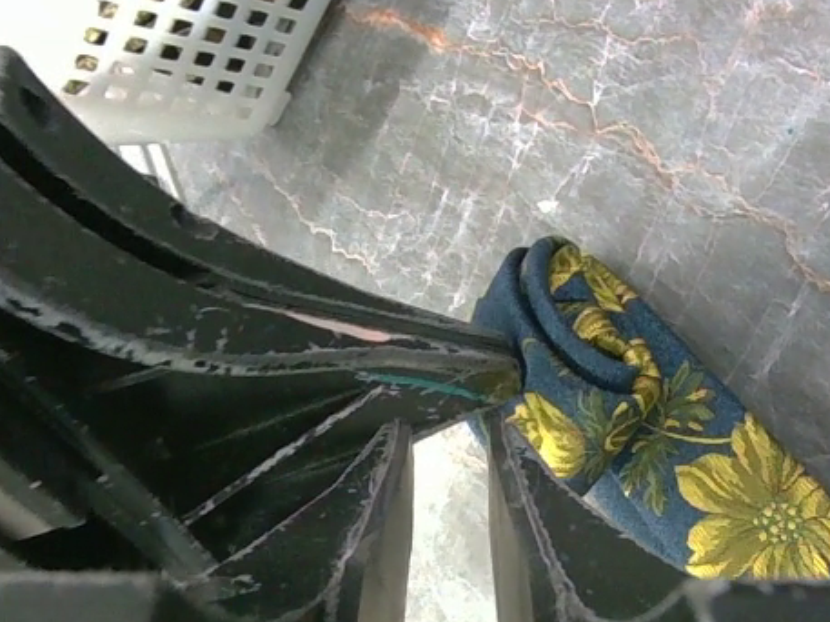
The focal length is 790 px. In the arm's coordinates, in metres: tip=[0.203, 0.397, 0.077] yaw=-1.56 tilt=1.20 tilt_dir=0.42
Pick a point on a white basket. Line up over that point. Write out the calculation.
White basket: pixel (158, 11)
Going straight down, the gripper lands at: (449, 438)
Gap right in the image ≈ -0.136 m
Gap up in the image ≈ 0.145 m
Image right, in the arm's axes = (cos(yaw), sin(yaw)) = (cos(-1.56), sin(-1.56)) = (0.011, -1.000)
Image up, in the arm's axes = (-sin(yaw), cos(yaw)) = (1.000, 0.011)
Move = gap right × image right + gap up × image up = -0.136 × (0.011, -1.000) + 0.145 × (1.000, 0.011) = (0.144, 0.138) m
Target = tip + move = (0.203, 0.397) + (0.144, 0.138) = (0.347, 0.535) m
Distance to move = √(0.144² + 0.138²) = 0.199 m
Lined up to begin with (within 0.02 m)? 0.199 ≥ 0.02, so no
